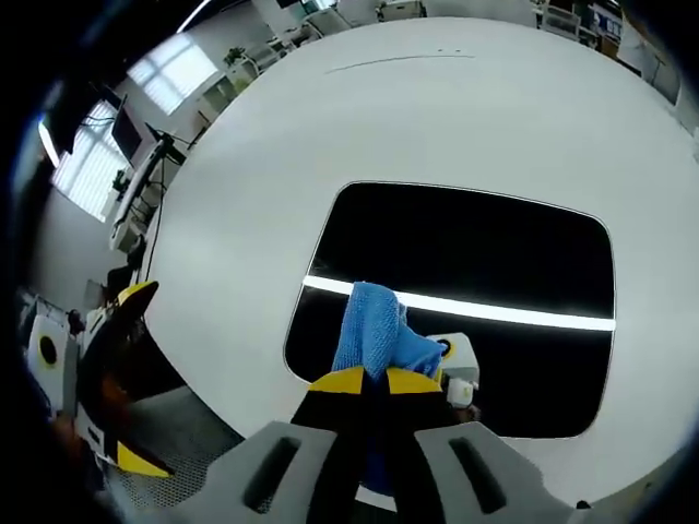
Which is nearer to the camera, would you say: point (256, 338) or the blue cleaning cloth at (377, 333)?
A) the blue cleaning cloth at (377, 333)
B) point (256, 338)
A

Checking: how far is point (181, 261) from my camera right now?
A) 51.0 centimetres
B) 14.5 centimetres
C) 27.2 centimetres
C

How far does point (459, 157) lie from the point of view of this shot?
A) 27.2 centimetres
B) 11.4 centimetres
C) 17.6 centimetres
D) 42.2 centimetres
C

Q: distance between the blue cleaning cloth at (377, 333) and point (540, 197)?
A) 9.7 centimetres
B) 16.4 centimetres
B

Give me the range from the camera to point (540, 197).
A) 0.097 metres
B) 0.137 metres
B

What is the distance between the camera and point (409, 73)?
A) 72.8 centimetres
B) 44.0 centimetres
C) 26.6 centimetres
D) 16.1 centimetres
C

